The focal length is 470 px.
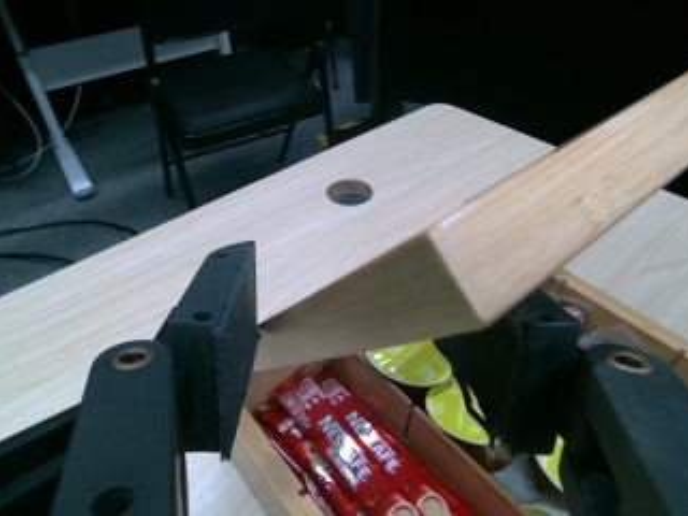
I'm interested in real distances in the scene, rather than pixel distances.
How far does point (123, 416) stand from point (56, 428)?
0.64 inches

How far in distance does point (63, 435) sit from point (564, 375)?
77 mm

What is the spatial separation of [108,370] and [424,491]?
0.676 ft

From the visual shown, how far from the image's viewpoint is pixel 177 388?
70 mm

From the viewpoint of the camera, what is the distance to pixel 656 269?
0.419m

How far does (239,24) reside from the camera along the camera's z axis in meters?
1.042

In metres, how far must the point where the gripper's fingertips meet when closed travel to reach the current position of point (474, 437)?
0.146

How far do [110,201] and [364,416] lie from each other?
157.6 cm

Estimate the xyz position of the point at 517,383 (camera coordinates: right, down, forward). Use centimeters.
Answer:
(2.8, 2.1, 7.8)

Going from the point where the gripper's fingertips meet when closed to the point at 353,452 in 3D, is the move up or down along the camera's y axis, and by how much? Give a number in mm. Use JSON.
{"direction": "down", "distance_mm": 91}

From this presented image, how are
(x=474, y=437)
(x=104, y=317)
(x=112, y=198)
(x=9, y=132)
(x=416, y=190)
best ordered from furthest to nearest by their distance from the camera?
(x=9, y=132), (x=112, y=198), (x=416, y=190), (x=104, y=317), (x=474, y=437)

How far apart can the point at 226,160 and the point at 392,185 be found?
139.2 centimetres

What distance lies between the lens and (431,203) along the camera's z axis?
1.618 ft

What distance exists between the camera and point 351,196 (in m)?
0.517

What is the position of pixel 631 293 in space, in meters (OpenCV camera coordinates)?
(0.236, 0.029, 0.399)

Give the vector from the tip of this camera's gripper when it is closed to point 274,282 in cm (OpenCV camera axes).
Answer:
(-6.4, 1.4, 29.2)

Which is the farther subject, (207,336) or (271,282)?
(271,282)

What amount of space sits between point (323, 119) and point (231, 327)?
2032 millimetres

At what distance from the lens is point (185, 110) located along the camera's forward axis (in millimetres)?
1124

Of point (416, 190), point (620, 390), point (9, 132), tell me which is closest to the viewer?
point (620, 390)

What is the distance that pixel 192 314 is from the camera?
0.245 ft

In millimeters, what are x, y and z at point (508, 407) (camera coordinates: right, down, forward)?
(27, 25, 80)

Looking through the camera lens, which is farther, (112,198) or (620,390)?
(112,198)

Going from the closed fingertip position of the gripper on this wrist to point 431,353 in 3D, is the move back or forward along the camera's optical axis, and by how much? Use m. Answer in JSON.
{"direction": "forward", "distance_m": 0.149}

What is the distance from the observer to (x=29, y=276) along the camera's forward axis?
1290mm

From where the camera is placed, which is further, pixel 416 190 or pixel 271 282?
pixel 416 190

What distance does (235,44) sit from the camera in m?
1.884
